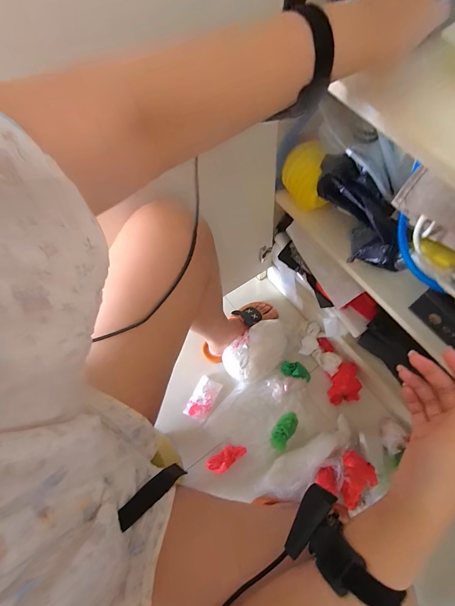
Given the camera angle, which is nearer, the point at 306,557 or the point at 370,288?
the point at 306,557

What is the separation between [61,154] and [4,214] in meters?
0.069

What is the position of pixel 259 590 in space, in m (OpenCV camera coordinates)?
(0.033, 0.292, 0.243)

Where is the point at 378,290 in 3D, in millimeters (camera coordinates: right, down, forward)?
(303, -16, 553)

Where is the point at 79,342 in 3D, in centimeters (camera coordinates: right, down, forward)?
(-13.4, 4.3, 28.2)

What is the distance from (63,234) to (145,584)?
398 mm

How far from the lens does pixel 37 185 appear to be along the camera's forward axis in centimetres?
19.4

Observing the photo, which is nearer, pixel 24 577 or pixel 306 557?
pixel 24 577

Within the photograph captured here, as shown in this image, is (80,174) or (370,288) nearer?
(80,174)

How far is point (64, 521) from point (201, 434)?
0.564 m

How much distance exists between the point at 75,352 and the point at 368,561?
0.314 meters

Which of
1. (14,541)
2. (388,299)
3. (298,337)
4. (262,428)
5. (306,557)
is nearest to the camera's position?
(14,541)

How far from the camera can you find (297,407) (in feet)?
2.545

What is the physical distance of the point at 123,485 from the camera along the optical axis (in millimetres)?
380

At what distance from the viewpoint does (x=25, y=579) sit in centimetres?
20.0

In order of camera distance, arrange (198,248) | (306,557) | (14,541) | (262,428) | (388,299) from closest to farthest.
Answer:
(14,541)
(306,557)
(198,248)
(388,299)
(262,428)

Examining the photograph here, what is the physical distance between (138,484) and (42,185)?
40.5 centimetres

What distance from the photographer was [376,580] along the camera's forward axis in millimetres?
185

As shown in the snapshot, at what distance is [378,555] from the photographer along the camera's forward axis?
19.2cm

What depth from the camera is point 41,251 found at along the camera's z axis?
0.703ft

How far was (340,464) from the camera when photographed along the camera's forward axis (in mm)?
644

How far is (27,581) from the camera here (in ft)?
0.658

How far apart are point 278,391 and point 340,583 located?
0.601 metres
